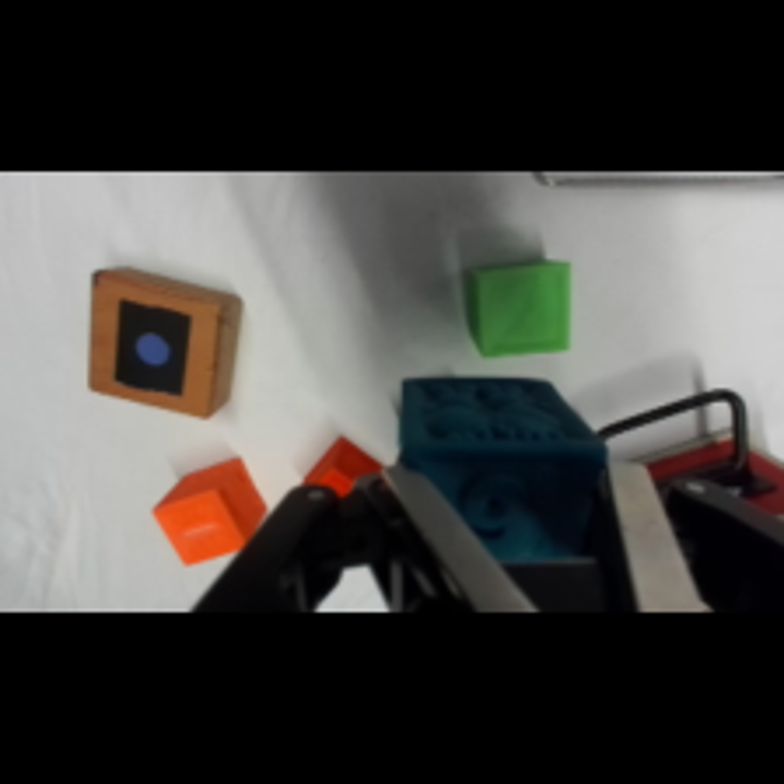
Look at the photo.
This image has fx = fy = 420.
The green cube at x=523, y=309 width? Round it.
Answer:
Maybe 6 centimetres.
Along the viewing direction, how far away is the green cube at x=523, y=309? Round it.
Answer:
Roughly 27 centimetres.
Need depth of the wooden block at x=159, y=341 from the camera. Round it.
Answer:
29 centimetres, roughly.
